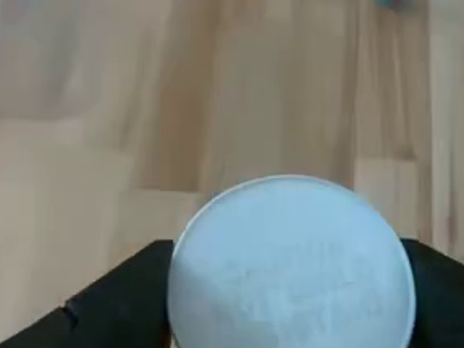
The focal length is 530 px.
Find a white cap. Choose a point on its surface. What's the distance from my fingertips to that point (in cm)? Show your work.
Where the fingertips would meet: at (289, 267), depth ≈ 11.0 cm
White cap: at (293, 301), depth ≈ 9.1 cm
Ahead = object depth − fingertip depth = 9.1 − 11.0 = -1.9 cm
Right of the fingertips ≈ -0.1 cm
Down from the fingertips ≈ 0.3 cm
Distance = √(ahead² + right² + down²) = √((-1.9)² + (-0.1)² + 0.3²) = 1.9 cm
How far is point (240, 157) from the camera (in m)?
0.310
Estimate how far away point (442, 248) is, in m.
0.288
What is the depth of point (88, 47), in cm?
34.0
